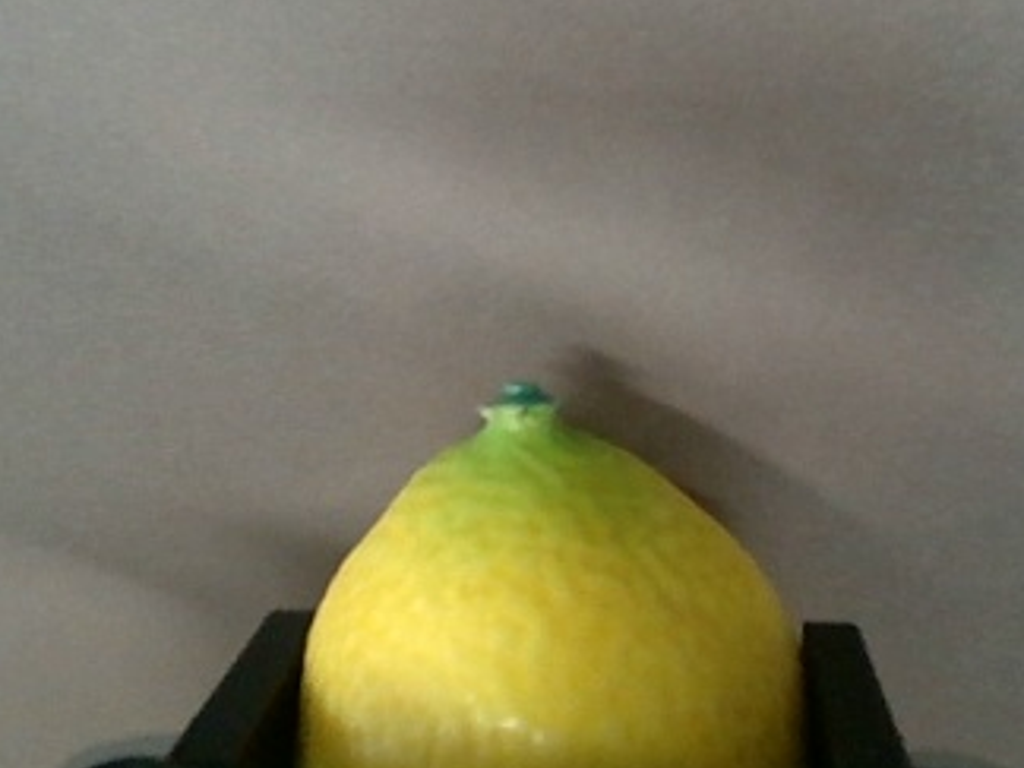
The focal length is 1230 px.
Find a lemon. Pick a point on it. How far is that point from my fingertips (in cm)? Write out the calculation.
Where the fingertips would meet: pixel (562, 710), depth ≈ 16.4 cm
Lemon: pixel (554, 709), depth ≈ 12.4 cm
Forward = object depth − fingertip depth = 12.4 − 16.4 = -4.0 cm
Right of the fingertips ≈ 0.2 cm
Down from the fingertips ≈ -1.5 cm
Straight-line distance = √(forward² + right² + down²) = √((-4.0)² + 0.2² + (-1.5)²) = 4.3 cm
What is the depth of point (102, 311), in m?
0.166
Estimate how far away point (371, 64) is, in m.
0.156
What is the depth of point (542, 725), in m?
0.124
